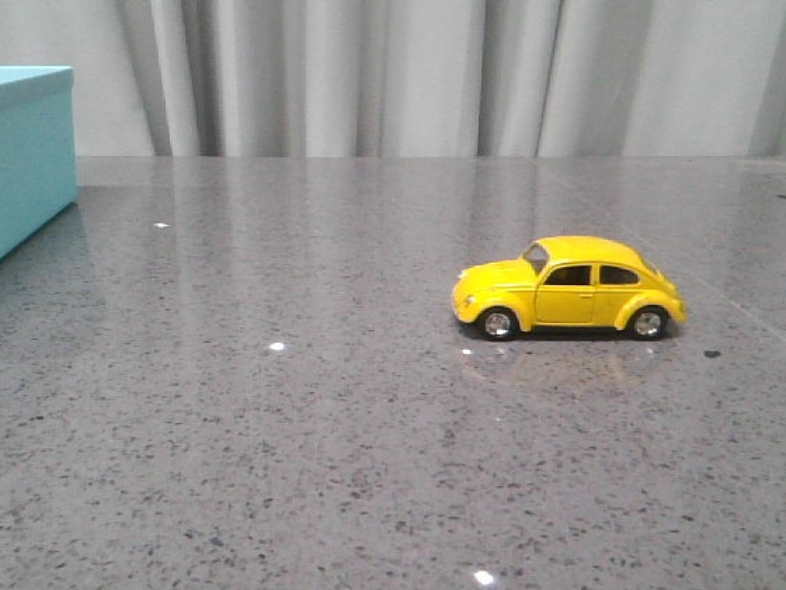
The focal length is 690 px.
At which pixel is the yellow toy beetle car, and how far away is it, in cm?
(557, 281), 31.2 cm
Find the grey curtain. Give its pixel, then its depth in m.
(153, 79), 0.791 m
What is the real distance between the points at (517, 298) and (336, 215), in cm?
48.4
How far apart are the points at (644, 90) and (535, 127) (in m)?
0.15
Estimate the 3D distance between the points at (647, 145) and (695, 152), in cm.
5.2
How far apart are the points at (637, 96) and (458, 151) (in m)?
0.23
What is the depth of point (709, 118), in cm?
75.8
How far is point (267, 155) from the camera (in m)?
0.79
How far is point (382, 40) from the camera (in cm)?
78.4
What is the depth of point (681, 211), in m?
0.80
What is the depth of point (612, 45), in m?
0.74
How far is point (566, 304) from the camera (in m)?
0.31
